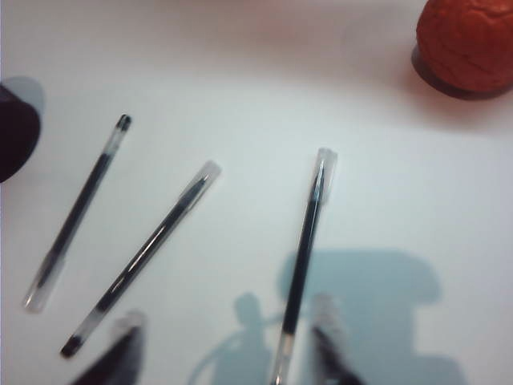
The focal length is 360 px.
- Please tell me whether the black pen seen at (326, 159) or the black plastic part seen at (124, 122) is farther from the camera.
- The black plastic part
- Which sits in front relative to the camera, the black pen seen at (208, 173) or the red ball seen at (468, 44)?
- The red ball
